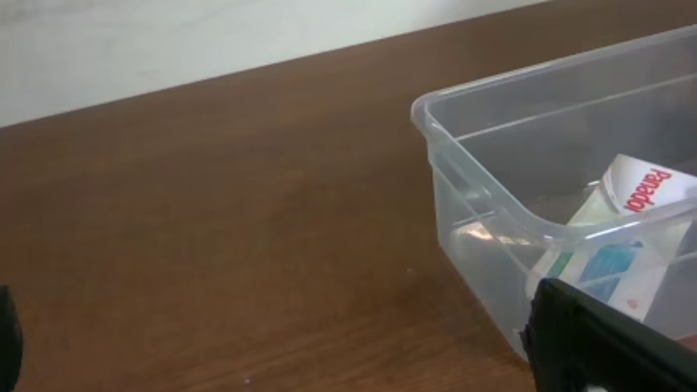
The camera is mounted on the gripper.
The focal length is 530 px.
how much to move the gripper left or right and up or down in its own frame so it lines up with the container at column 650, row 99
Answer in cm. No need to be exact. Right by 24 cm, down by 6 cm.
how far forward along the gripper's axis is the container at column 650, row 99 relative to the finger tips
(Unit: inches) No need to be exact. 9 in.
